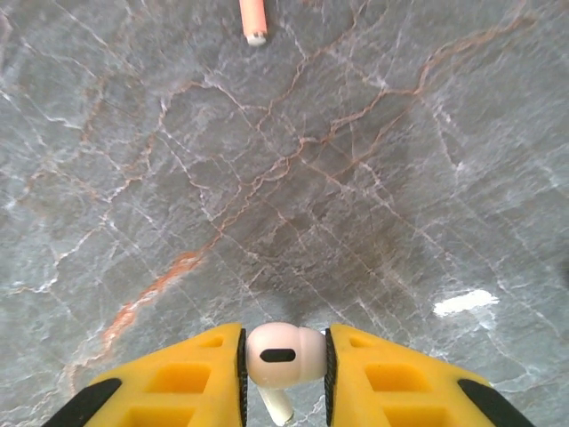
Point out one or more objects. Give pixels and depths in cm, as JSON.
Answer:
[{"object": "white earbud", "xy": [283, 354], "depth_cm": 8.2}, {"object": "coral-pink stem", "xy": [253, 22], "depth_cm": 9.1}]

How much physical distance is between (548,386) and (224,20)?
0.141 metres

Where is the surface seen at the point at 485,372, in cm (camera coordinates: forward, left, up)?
(10.3, -5.9, -4.8)

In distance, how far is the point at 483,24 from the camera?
86 millimetres

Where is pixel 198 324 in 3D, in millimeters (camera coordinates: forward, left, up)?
(117, 30, -38)

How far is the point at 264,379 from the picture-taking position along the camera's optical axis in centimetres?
8.2

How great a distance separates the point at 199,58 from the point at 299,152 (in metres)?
0.040

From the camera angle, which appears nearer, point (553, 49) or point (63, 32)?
point (553, 49)

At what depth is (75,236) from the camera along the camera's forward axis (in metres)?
0.120

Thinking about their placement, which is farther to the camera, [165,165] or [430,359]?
[165,165]

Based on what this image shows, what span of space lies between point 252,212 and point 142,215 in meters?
0.038

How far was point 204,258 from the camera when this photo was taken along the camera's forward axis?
11.2 cm

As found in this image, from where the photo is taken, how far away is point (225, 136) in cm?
10.4

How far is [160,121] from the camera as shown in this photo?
106 mm

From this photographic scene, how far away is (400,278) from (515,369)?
43 mm

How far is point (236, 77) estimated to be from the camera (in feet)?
0.328

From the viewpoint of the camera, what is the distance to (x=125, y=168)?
0.366ft
